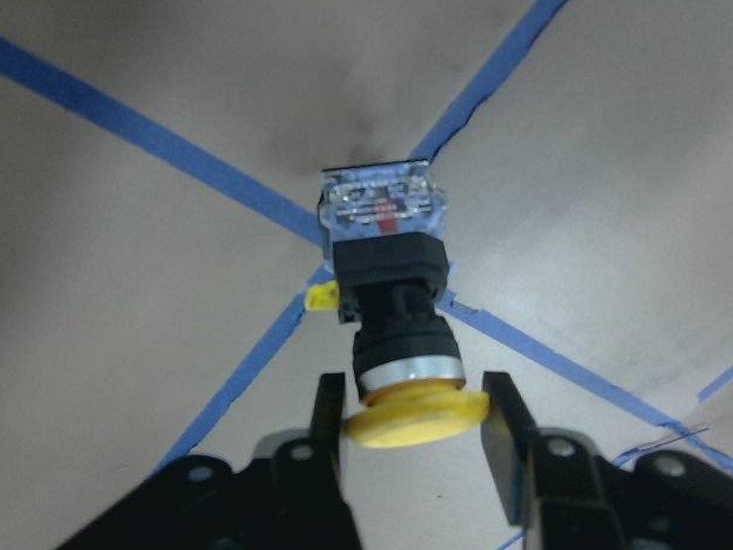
From the viewpoint of this photo, the point at x=548, y=475 is 4.0 in away.
From where the picture was taken, the point at x=103, y=23 is about 5.8 in away.
The point at x=7, y=370 lies at roughly 8.2 in from the camera.
The point at x=660, y=455 sits 4.2 in from the camera.
Of the pair the point at x=618, y=469 and the point at x=384, y=109, the one farther out is the point at x=384, y=109.
The straight-line distance between the point at x=618, y=469 and the point at x=660, y=455 is 0.4 in.
Between the point at x=103, y=23 and the point at x=7, y=370, the distance is 5.3 in.
The point at x=661, y=462 appears at a camera distance of 4.1 in.
